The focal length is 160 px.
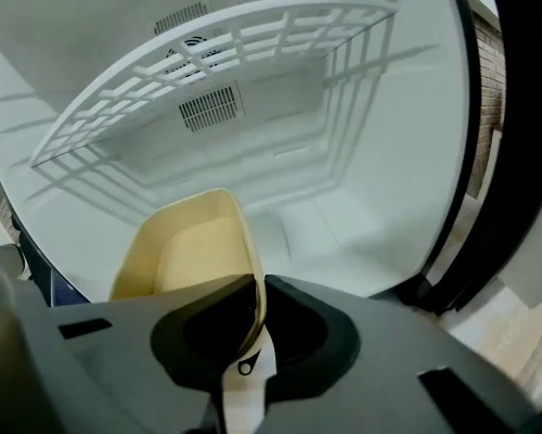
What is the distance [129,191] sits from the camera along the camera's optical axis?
0.229 m

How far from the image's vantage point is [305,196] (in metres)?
0.299

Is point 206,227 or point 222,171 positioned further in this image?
point 222,171

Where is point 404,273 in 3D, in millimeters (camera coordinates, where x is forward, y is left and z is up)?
(153, -147, -66)

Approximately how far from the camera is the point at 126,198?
0.722 ft

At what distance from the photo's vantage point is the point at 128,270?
0.139 meters

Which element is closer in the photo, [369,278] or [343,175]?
[369,278]

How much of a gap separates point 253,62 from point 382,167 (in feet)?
0.565

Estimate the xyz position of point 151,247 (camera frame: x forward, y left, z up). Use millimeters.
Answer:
(169, 143, -41)

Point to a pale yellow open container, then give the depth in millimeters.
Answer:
(183, 249), 180 millimeters

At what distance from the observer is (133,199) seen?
0.780ft

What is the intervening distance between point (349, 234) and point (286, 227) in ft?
0.316

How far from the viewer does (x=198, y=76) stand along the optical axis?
121 millimetres

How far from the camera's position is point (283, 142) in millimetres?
255

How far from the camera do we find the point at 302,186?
302mm

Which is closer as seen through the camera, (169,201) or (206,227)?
(206,227)

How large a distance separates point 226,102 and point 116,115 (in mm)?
154

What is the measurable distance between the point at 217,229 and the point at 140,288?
11.1 centimetres

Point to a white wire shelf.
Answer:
[216,53]
